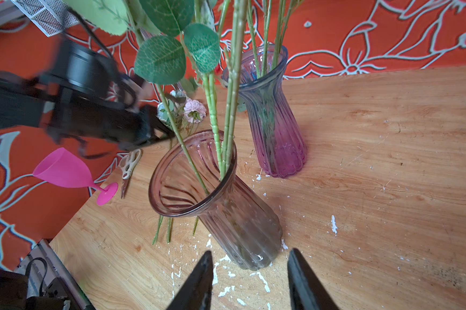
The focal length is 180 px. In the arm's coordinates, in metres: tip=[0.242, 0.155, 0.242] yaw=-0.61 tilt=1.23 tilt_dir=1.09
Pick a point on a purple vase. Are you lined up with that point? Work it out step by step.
Purple vase: pixel (280, 145)
Going straight down, the gripper lands at: (310, 306)
Offset right in the picture ≈ 0.001 m
Offset up in the picture ≈ 0.215 m
Picture right, in the arm's axes = (cos(yaw), sin(yaw)) = (cos(-0.61), sin(-0.61)) = (0.820, -0.573)
Picture up, in the arm's axes = (-sin(yaw), cos(yaw)) = (0.573, 0.820)
Move = offset right × picture right + offset up × picture up = 0.001 × (0.820, -0.573) + 0.215 × (0.573, 0.820) = (0.124, 0.176) m
Target = tip + move = (0.242, 0.155) + (0.124, 0.176) = (0.366, 0.331) m
Length of the move = √(0.124² + 0.176²) = 0.215 m
Lined up (within 0.02 m)? 0.215 ≥ 0.02, so no
